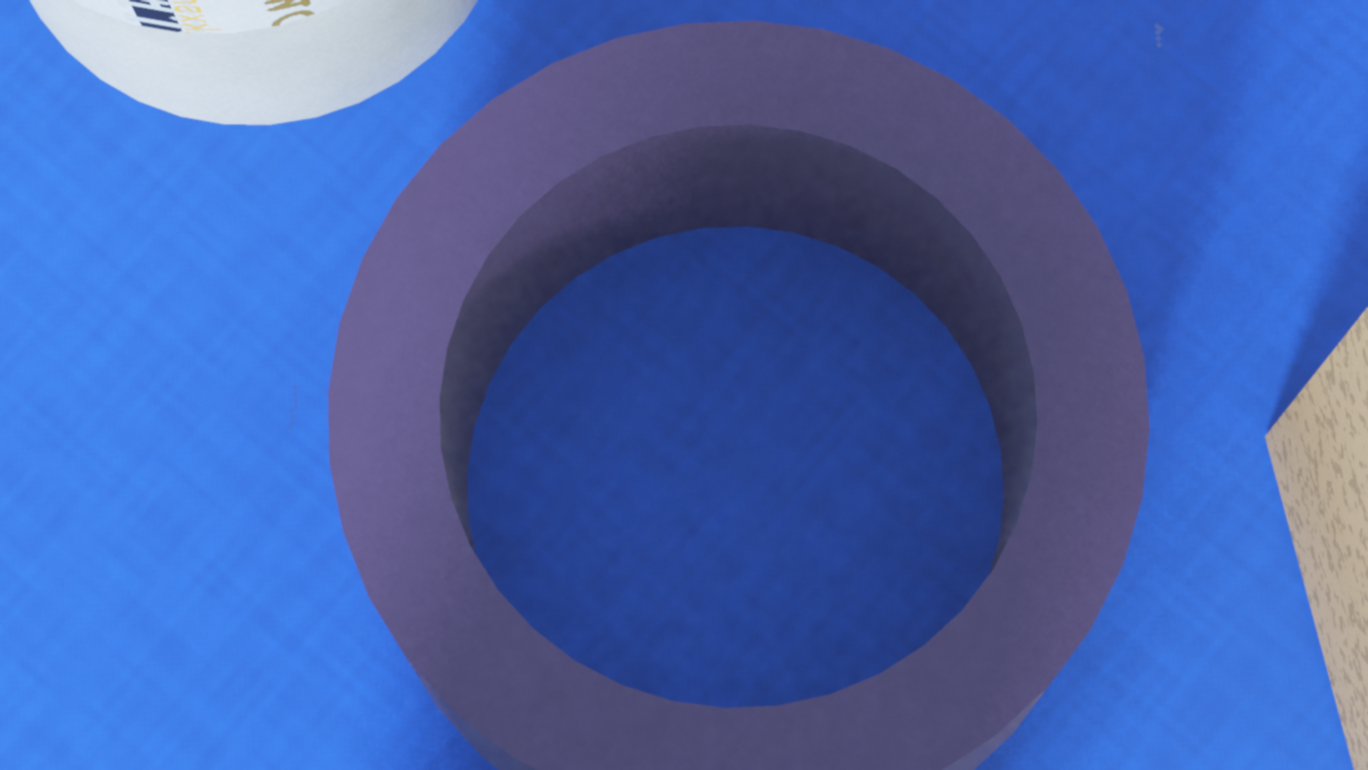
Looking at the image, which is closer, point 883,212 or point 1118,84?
point 883,212

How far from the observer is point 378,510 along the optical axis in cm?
40.6

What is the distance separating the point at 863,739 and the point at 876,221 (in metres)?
0.079

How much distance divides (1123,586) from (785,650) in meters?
0.048

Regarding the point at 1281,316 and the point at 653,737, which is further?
the point at 1281,316

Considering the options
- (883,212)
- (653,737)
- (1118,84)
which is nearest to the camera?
(653,737)

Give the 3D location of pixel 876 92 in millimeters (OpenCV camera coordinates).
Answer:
(25, -38, 418)

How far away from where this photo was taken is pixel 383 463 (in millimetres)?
407

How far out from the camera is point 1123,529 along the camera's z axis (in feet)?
1.328

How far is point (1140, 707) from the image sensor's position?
1.469 feet

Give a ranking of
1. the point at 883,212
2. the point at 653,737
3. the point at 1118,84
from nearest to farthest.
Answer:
1. the point at 653,737
2. the point at 883,212
3. the point at 1118,84

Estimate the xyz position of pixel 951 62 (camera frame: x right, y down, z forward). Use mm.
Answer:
(39, -47, 469)

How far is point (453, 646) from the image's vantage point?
0.402 metres

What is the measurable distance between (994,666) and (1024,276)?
0.051 metres

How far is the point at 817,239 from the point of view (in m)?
0.463

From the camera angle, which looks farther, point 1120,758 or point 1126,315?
point 1120,758

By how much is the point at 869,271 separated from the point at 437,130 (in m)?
0.066

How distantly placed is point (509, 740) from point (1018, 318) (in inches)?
3.31

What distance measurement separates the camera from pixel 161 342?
1.512 feet

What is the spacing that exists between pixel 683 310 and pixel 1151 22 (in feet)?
0.266

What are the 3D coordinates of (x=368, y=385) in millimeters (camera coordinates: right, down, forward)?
(-40, 0, 410)

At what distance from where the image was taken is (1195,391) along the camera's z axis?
458mm

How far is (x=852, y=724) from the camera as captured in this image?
39.9 cm
